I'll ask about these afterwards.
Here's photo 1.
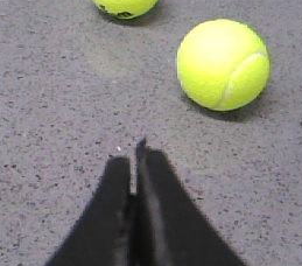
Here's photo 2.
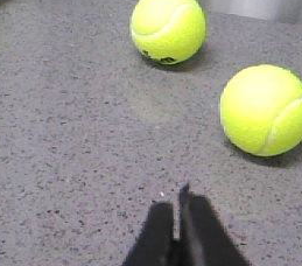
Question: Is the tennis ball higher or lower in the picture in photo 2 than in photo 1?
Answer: lower

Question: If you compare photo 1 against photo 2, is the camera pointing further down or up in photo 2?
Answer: up

